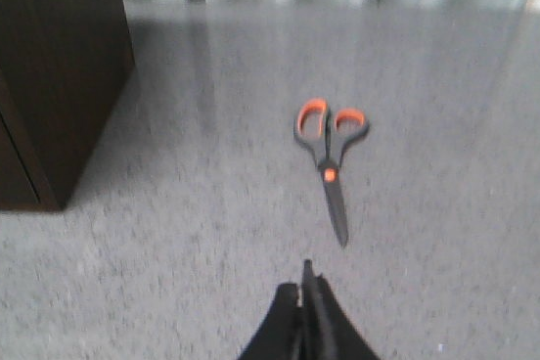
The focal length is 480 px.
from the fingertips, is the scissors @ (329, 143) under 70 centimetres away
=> yep
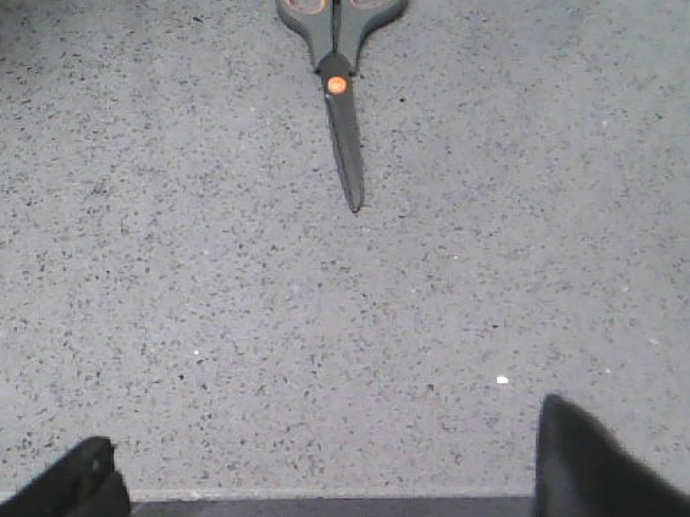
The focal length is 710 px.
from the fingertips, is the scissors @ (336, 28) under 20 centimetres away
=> nope
